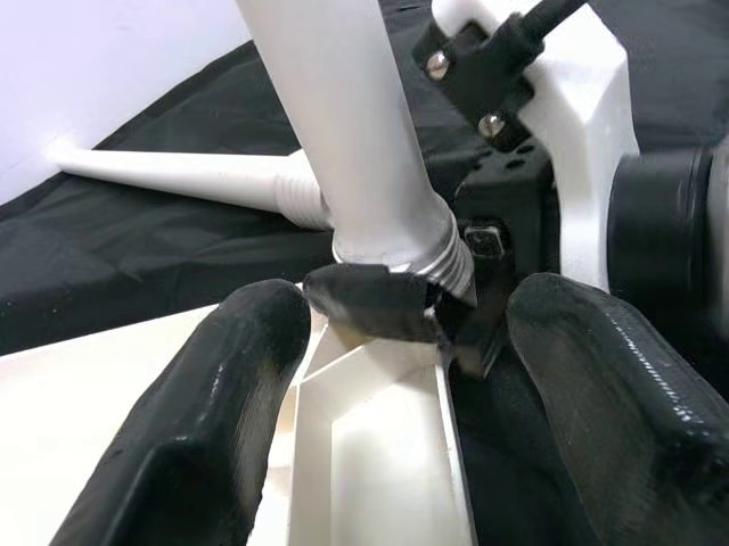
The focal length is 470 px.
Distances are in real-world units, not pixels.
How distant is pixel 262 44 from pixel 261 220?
144 millimetres

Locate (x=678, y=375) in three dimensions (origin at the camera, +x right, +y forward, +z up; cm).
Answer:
(4.2, 6.0, -1.4)

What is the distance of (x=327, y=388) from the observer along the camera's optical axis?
153 millimetres

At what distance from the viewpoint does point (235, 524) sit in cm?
6.3

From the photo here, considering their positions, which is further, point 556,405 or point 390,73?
point 390,73

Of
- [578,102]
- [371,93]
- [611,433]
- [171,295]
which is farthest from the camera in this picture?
[171,295]

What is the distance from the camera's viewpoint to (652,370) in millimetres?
61

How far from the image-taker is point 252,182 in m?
0.259

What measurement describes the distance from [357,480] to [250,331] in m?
0.092

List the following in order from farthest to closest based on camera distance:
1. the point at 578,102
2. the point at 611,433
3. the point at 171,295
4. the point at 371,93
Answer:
the point at 171,295 > the point at 371,93 > the point at 578,102 > the point at 611,433

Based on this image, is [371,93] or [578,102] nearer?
[578,102]

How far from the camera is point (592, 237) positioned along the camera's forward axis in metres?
0.110

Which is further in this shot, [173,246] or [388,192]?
[173,246]

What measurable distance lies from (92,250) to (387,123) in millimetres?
248

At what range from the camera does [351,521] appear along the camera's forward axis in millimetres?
135

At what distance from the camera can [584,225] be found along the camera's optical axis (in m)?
0.111

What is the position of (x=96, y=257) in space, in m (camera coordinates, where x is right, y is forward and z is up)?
(-0.175, 0.290, 0.007)

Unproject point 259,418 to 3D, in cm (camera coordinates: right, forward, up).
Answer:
(-1.6, 6.8, -2.3)

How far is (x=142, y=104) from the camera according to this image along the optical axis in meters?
0.486

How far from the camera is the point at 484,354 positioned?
0.446ft

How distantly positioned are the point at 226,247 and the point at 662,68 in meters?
0.283

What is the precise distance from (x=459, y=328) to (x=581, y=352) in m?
0.070

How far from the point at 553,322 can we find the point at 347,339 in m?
0.092
